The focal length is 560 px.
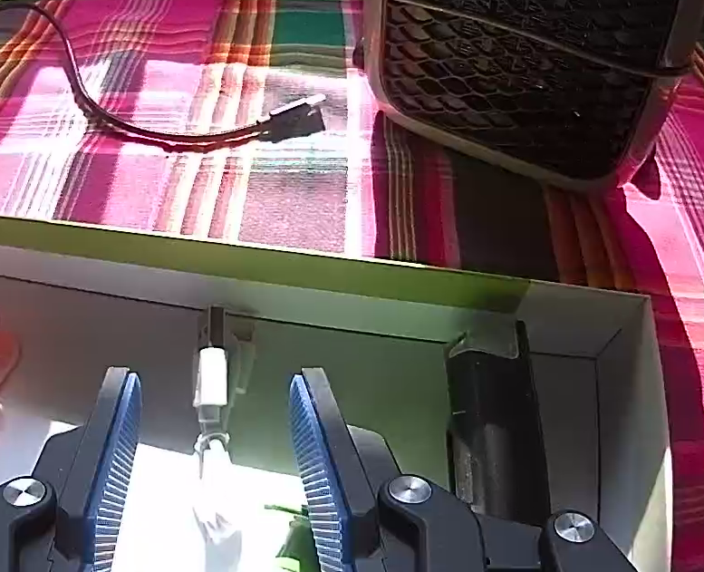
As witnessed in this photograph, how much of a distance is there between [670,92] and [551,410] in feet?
0.349

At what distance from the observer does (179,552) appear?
129 mm

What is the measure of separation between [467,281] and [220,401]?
70 millimetres

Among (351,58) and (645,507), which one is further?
(351,58)

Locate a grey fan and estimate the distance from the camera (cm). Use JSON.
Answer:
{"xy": [532, 0], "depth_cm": 15.0}

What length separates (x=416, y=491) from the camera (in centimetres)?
8.7

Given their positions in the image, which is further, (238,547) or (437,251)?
(437,251)

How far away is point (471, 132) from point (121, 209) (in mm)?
132

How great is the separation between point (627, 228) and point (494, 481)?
0.421 feet

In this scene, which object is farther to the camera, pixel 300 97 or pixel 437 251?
pixel 300 97

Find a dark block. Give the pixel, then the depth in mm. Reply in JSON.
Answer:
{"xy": [487, 426], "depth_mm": 130}

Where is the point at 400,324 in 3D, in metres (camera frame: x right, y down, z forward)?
(0.014, 0.011, 0.161)

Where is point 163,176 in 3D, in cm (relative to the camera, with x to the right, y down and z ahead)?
(-7.1, -4.2, 20.1)

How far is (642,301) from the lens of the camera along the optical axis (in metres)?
0.140

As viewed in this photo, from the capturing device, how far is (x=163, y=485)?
13.9cm

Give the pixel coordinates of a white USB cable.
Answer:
(212,381)

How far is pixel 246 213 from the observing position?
19.3cm

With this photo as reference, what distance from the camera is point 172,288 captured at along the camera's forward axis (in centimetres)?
16.0

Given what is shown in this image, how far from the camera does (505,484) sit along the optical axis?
0.122 meters

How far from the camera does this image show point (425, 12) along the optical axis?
166mm
